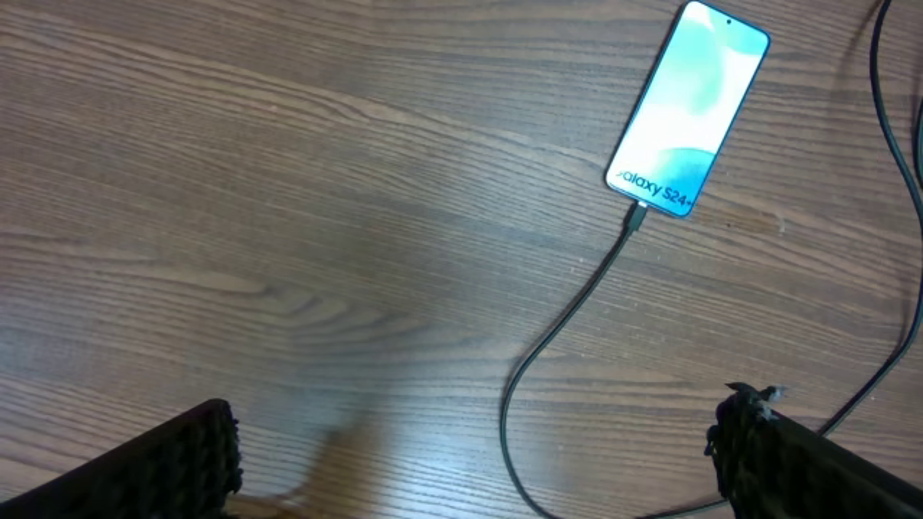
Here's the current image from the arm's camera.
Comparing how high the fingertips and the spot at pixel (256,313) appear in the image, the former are lower.
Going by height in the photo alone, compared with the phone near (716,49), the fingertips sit lower.
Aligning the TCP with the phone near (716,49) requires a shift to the right.
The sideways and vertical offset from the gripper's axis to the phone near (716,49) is 20 centimetres right and 6 centimetres up.
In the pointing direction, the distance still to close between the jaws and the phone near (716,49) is 33 centimetres.
